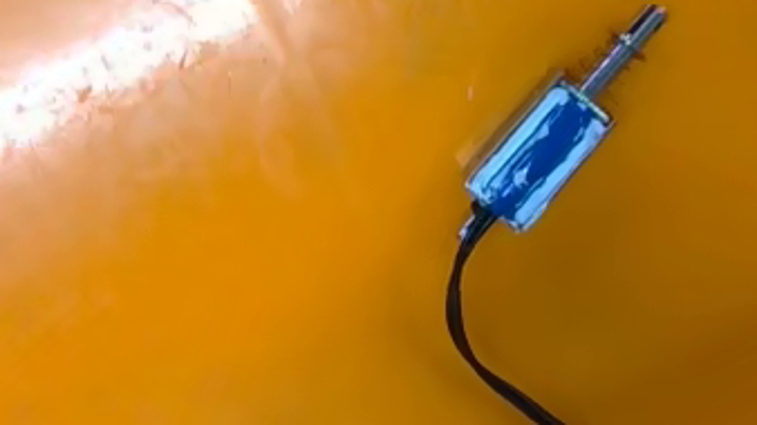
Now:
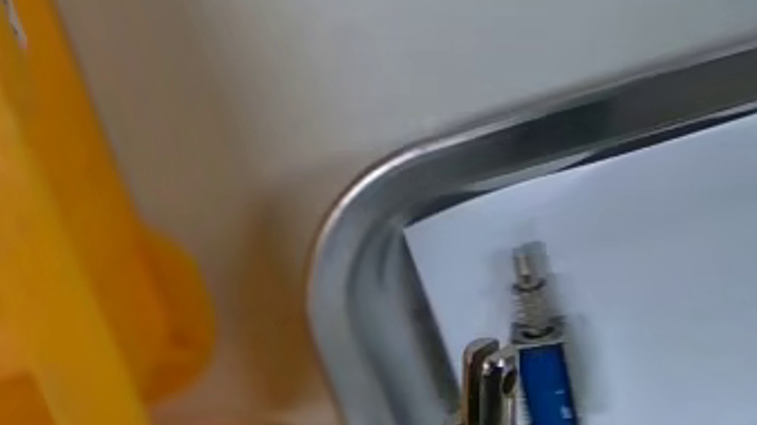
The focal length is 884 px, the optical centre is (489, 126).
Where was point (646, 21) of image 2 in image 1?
out of view
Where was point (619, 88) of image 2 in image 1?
out of view
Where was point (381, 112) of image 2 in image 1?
out of view
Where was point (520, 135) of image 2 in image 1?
out of view
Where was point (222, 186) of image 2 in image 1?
out of view
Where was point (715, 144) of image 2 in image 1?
out of view
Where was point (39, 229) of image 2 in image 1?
out of view
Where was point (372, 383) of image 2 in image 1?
out of view
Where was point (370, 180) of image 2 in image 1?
out of view
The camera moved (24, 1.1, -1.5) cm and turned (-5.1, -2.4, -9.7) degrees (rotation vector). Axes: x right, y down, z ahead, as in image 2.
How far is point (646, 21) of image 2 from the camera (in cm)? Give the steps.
In image 1: out of view, so can't triangulate
Estimated depth ≈ 21.5 cm
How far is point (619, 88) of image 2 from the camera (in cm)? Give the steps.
In image 1: out of view, so can't triangulate
Estimated depth ≈ 18.8 cm
